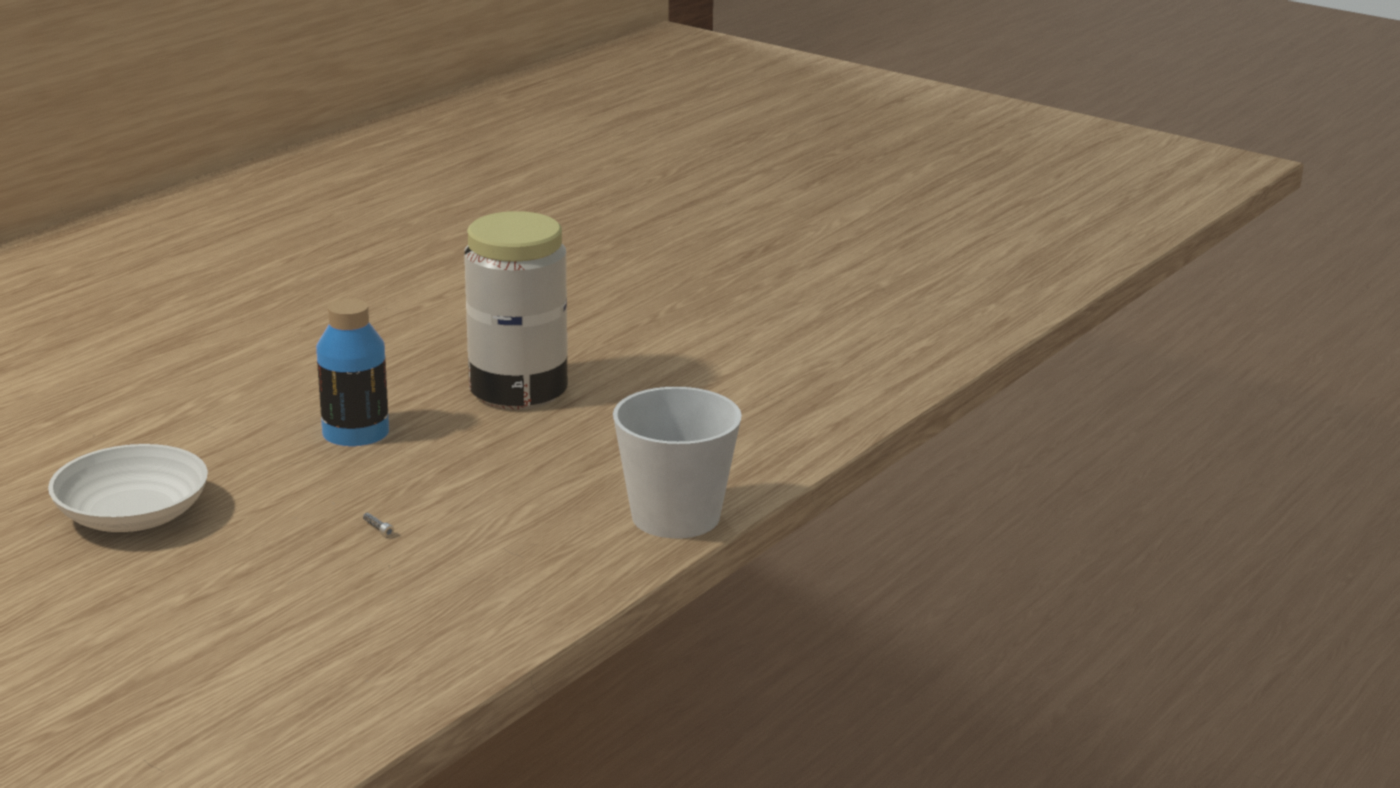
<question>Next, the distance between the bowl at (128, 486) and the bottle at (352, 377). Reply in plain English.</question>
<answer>In the real scene, the bowl at (128, 486) and the bottle at (352, 377) are separated by 0.18 meters, point to point.</answer>
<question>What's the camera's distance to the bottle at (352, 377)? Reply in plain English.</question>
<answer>By my estimate, the bottle at (352, 377) is 1.55 meters from the camera.</answer>
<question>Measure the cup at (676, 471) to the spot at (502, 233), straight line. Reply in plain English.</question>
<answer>The distance of the cup at (676, 471) from the spot at (502, 233) is about 0.28 meters.</answer>
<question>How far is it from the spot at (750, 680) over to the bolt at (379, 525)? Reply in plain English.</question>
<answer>In the real scene, the spot at (750, 680) and the bolt at (379, 525) are separated by 1.22 meters, point to point.</answer>
